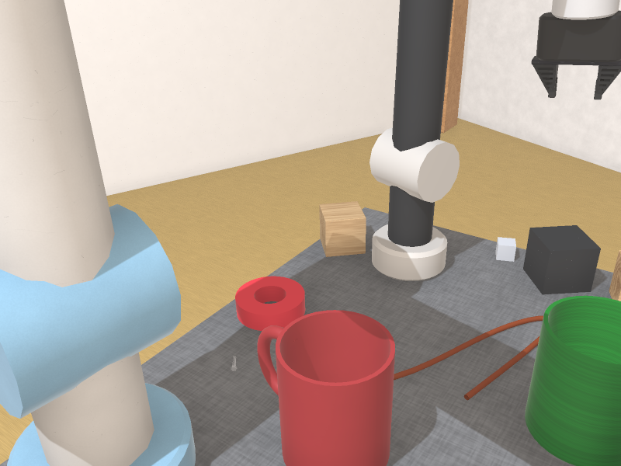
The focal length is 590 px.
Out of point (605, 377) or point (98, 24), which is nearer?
point (605, 377)

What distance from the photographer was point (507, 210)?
2.463m

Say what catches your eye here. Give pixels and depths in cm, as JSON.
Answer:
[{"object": "mug", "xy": [577, 382], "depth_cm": 38.8}, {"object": "block", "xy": [342, 228], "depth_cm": 67.0}]

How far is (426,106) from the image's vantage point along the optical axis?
0.560 meters

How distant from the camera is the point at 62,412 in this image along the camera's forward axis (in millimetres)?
345

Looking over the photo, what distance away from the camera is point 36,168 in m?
0.283

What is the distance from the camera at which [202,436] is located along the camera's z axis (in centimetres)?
44.8

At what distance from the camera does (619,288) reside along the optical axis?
57.3cm

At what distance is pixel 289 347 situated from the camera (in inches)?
16.41

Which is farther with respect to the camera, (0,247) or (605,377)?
(605,377)

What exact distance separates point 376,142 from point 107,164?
2265 mm

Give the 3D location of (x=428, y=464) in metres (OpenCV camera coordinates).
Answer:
(0.084, 0.165, 0.420)

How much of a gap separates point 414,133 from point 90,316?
0.365 m

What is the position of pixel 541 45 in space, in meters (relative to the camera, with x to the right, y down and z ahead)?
(0.288, -0.234, 0.736)

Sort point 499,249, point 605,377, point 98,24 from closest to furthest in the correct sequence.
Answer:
point 605,377 → point 499,249 → point 98,24

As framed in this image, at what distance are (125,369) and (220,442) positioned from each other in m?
0.121

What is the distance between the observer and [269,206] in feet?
8.359

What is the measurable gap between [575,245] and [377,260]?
0.657 ft
